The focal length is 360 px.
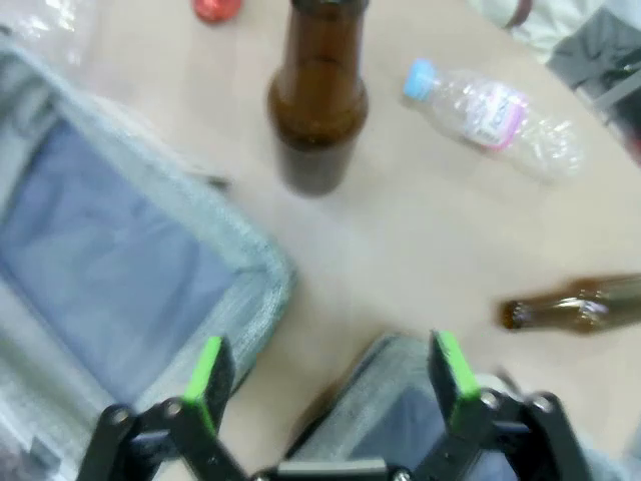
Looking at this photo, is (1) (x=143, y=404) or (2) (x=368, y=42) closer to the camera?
(1) (x=143, y=404)

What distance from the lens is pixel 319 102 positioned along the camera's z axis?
157 mm

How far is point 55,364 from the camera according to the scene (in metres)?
0.245

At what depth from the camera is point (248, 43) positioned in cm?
29.6

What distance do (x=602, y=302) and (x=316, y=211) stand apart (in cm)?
27.2

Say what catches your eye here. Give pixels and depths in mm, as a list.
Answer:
- pink label (490, 112): 254 mm

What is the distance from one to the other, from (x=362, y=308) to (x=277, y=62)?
0.741 ft

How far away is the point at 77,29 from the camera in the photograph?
0.947 feet

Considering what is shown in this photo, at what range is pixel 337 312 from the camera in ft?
0.916

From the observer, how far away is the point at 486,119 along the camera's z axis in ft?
0.845

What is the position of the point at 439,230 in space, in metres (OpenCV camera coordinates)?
(0.098, -0.014, 0.289)

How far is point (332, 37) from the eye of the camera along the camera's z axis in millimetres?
121

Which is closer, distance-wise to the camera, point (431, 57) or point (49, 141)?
point (49, 141)

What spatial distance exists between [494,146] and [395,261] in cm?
13.0

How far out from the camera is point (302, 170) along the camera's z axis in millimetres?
225

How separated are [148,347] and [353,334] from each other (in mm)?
165

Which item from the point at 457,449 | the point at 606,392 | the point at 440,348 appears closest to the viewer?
the point at 457,449

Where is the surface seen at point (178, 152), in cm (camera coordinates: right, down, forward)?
(-12.0, -8.0, 28.1)
